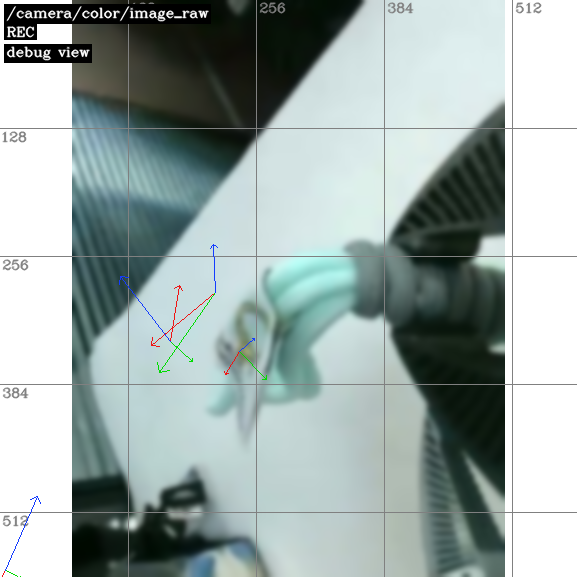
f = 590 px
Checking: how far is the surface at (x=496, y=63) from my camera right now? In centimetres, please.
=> 42.2 centimetres
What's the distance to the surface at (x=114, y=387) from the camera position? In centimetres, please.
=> 71.0 centimetres
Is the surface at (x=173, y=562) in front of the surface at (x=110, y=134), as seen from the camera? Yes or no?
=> yes
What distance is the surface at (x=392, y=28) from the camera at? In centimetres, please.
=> 48.3 centimetres
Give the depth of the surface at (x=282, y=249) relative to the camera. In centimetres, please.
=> 55.0 centimetres
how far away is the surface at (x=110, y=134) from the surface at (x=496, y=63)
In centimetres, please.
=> 85.7 centimetres
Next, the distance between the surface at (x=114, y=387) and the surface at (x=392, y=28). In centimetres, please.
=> 49.8 centimetres
